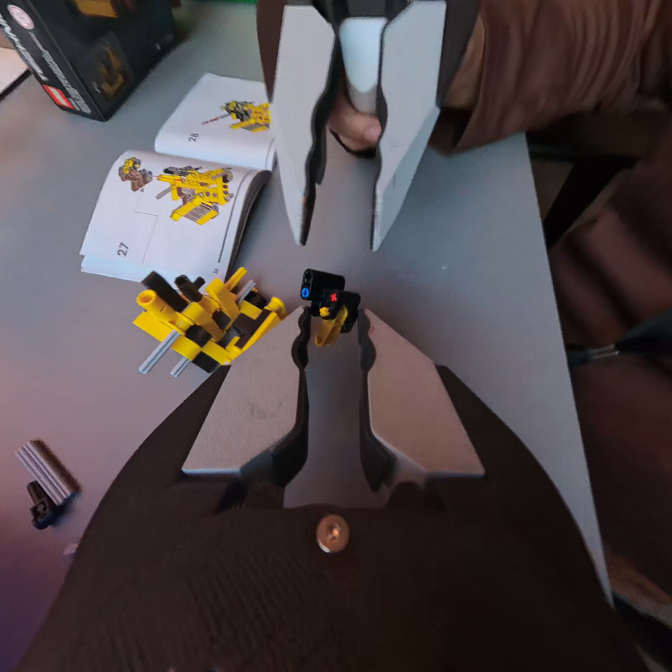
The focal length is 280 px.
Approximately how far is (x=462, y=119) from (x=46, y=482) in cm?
38.4

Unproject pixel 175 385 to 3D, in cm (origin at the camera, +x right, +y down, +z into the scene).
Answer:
(-9.4, 2.9, 16.6)

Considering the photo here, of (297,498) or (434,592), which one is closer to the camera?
(434,592)

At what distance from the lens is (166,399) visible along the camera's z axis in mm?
162

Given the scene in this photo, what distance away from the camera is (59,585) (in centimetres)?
12.9

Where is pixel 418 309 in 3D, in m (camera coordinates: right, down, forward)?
(0.055, -0.018, 0.189)

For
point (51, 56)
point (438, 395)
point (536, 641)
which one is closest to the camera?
point (536, 641)

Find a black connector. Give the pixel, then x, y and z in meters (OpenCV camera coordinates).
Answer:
[40,506], at (-0.142, 0.082, 0.135)

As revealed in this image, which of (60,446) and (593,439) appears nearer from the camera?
(60,446)

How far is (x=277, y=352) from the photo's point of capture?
0.100m

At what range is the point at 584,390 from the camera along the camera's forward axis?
0.203 m

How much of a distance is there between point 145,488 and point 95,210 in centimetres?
21.9

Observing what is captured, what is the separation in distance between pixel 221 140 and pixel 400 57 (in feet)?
0.570

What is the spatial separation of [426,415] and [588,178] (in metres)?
0.498

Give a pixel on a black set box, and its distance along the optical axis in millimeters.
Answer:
(84, 54), 221 millimeters

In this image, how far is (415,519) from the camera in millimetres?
51

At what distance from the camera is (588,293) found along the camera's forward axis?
234 millimetres

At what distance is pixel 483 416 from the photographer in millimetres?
77

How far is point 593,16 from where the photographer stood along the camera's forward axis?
0.205 meters

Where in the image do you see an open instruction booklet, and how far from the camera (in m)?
(170,206), 0.193 m
